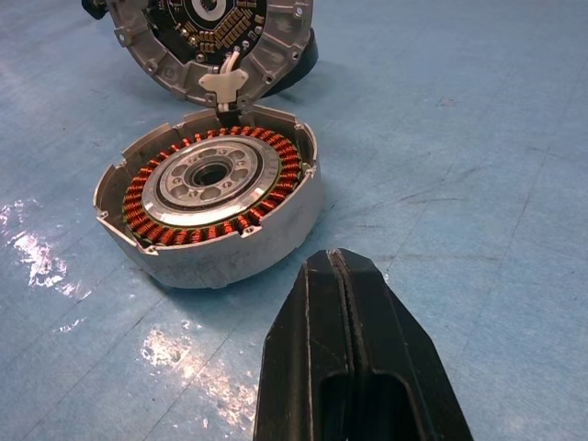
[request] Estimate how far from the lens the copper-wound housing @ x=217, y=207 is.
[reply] Around 5.8 in.
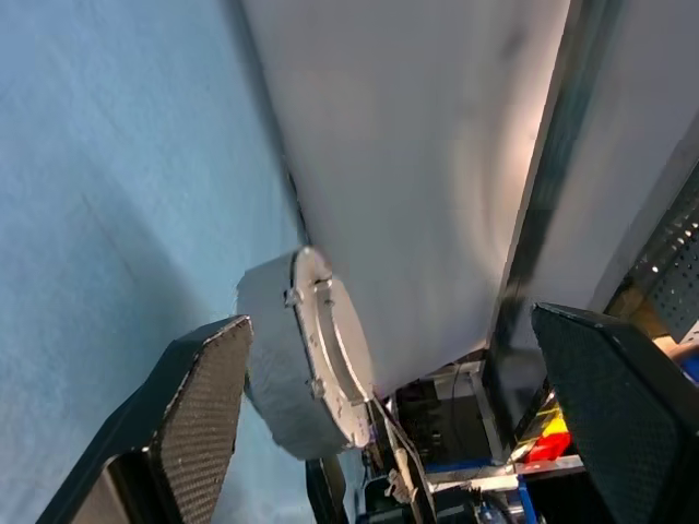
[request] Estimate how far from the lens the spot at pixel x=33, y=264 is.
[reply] Around 5.4 in.
